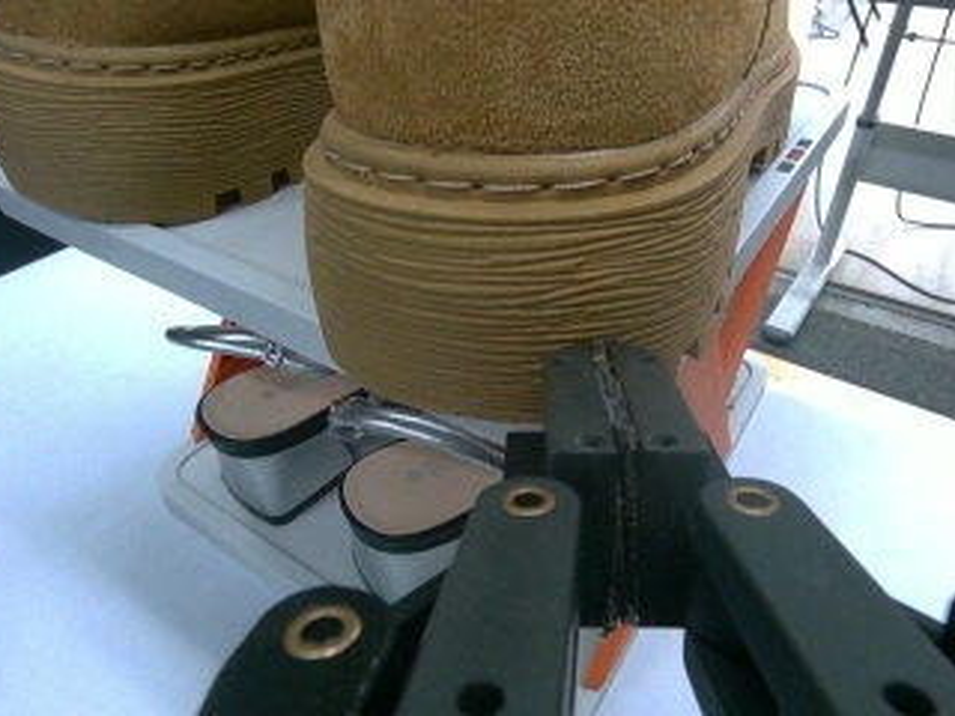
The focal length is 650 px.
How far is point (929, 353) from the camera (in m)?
1.462
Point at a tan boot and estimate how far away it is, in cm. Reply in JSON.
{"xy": [550, 129], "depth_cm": 11.1}
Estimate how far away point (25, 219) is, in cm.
20.7
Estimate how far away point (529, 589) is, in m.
0.057
